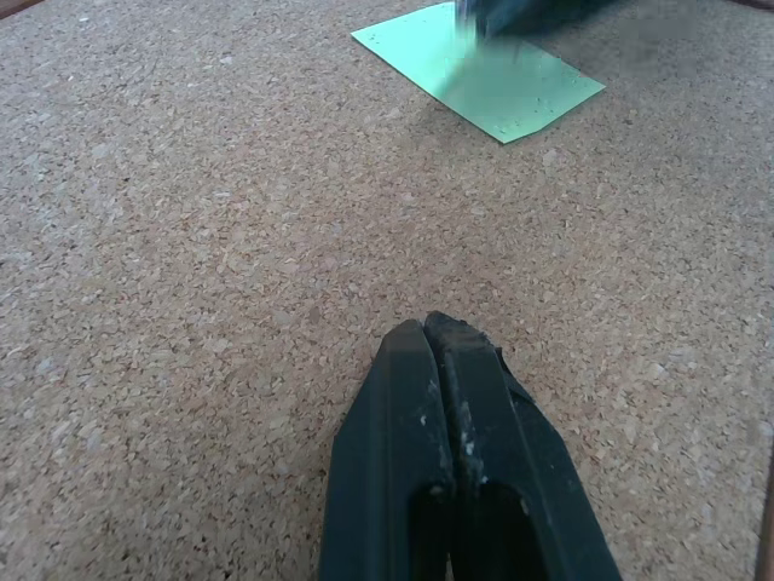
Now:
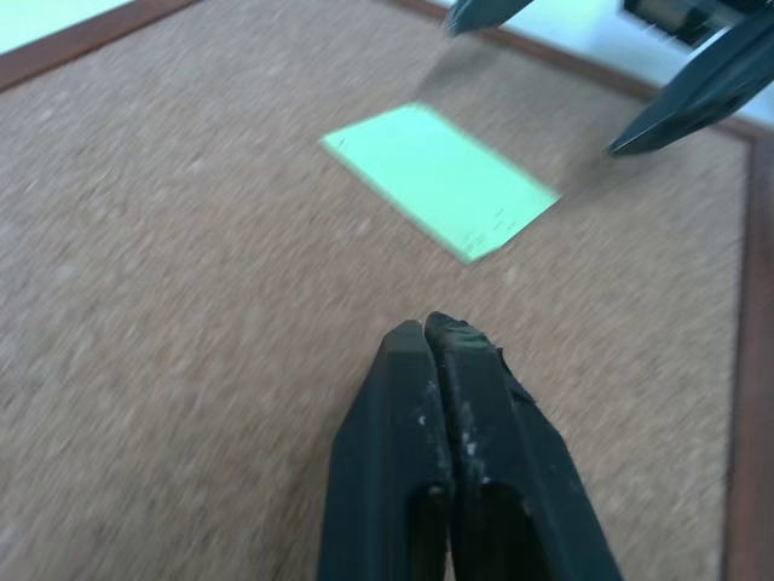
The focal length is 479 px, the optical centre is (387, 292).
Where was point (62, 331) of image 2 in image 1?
[97, 200]
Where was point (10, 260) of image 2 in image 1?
[50, 141]
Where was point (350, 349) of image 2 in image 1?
[376, 220]
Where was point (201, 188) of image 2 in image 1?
[231, 78]
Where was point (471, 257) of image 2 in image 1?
[506, 139]
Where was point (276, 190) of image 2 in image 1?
[305, 80]
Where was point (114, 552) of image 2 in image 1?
[141, 386]
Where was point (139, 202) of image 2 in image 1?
[171, 91]
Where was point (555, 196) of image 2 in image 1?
[601, 86]
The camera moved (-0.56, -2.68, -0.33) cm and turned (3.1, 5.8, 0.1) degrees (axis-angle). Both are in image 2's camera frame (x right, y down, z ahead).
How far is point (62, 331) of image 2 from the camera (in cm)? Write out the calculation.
Match in image 1: (97, 200)
Lens distortion: small
With the camera's turn undone = (97, 200) rotated by (-3.1, -5.8, -0.1) degrees = (29, 222)
Parallax in y = 222 − 331 = -109 px
Pixels from centre = 222 − 292 = -70 px
Depth = (focal length × move down − pixels from centre × move ahead) / parallax = (479 × (-2.68) − (-70) × (-0.33)) / (-109) = (-1283.72 − 23.1) / (-109) = -1306.82 / (-109) = 12.0 cm
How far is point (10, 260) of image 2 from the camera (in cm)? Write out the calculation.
Match in image 1: (50, 141)
Lens distortion: small
With the camera's turn undone = (50, 141) rotated by (-3.1, -5.8, -0.1) degrees = (-22, 159)
Parallax in y = 159 − 260 = -101 px
Pixels from centre = 159 − 292 = -133 px
Depth = (focal length × move down − pixels from centre × move ahead) / parallax = (479 × (-2.68) − (-133) × (-0.33)) / (-101) = (-1283.72 − 43.89) / (-101) = -1327.61 / (-101) = 13.1 cm
